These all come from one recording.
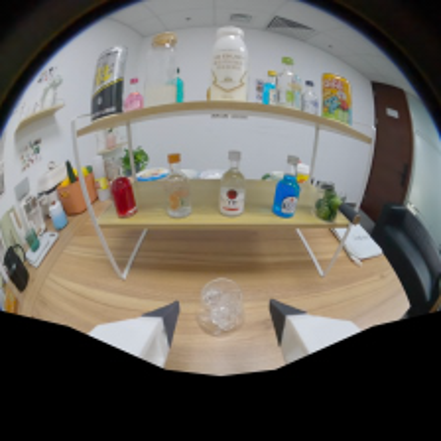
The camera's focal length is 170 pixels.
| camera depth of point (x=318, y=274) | 36.0 cm. |
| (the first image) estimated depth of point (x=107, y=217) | 26.6 cm. |
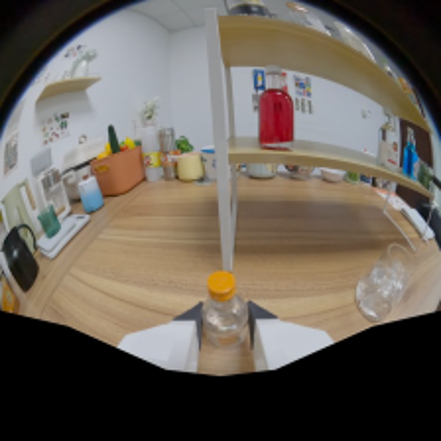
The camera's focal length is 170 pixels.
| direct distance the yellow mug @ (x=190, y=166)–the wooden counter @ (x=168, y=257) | 37.2 cm. |
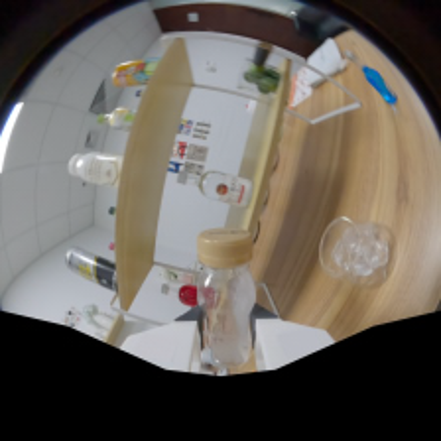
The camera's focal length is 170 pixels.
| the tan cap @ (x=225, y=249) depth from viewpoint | 8.8 cm. |
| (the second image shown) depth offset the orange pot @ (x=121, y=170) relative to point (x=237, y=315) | 38.3 cm. |
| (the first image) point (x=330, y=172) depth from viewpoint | 204.4 cm. |
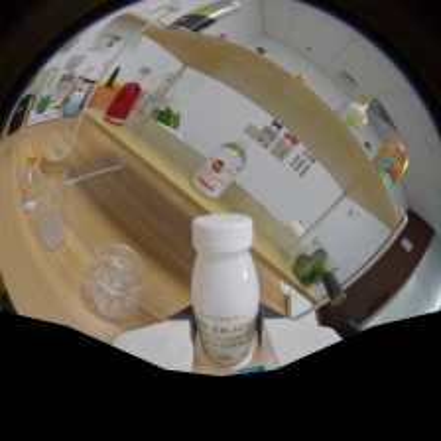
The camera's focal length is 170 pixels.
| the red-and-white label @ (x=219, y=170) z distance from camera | 17.8 cm. |
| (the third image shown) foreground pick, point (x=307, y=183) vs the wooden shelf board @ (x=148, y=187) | The wooden shelf board @ (x=148, y=187). |
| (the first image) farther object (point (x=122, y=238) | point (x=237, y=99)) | Point (x=122, y=238). |
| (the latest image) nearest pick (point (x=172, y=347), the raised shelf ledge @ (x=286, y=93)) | Point (x=172, y=347). |
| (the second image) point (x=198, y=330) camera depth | 10.1 cm. |
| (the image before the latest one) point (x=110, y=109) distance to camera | 158.9 cm. |
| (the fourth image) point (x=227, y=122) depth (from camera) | 173.2 cm. |
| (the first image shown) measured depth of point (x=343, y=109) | 16.0 cm. |
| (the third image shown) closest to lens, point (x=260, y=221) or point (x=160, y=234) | Point (x=260, y=221). |
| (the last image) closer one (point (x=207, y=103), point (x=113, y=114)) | Point (x=113, y=114). |
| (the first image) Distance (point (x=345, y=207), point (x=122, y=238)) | 55.4 cm. |
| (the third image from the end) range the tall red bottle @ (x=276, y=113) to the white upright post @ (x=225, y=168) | 7.7 cm. |
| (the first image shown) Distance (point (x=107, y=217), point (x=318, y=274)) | 47.7 cm. |
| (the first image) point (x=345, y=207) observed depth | 22.0 cm. |
